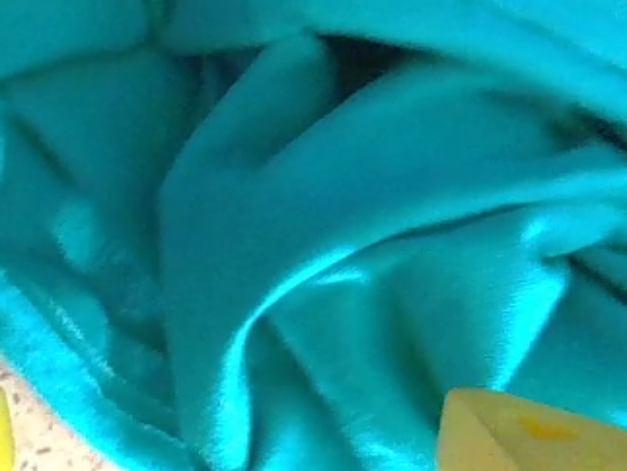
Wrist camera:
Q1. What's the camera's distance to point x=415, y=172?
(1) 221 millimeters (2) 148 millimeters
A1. (2) 148 millimeters

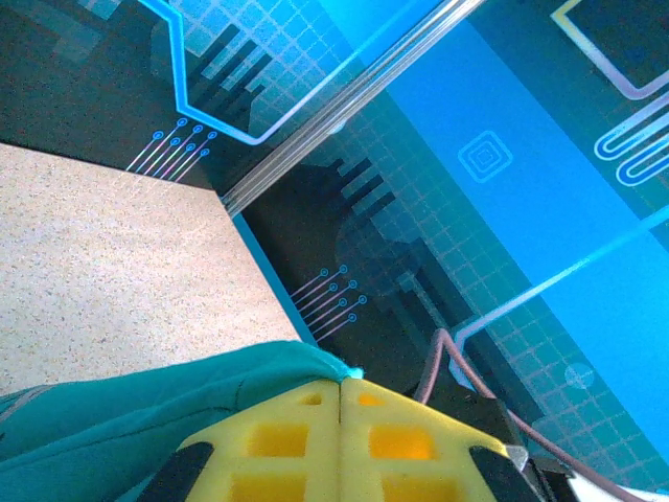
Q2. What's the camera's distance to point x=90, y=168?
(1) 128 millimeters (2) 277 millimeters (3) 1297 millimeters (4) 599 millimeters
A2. (4) 599 millimeters

